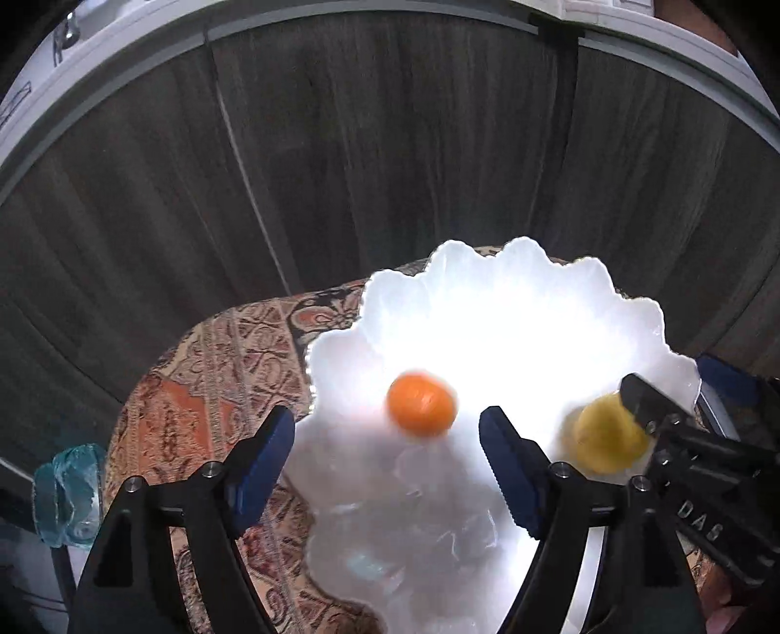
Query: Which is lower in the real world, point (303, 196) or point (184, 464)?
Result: Point (184, 464)
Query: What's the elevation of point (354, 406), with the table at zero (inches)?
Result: 1.4 inches
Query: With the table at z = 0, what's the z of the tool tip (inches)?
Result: 3.1 inches
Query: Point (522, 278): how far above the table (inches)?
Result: 1.9 inches
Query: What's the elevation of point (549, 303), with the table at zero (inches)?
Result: 1.5 inches
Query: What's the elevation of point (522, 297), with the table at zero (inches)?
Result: 1.5 inches
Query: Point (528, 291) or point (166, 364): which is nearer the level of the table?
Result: Point (166, 364)
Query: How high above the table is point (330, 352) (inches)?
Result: 2.4 inches
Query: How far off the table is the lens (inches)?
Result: 8.1 inches
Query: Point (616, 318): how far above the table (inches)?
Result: 2.0 inches
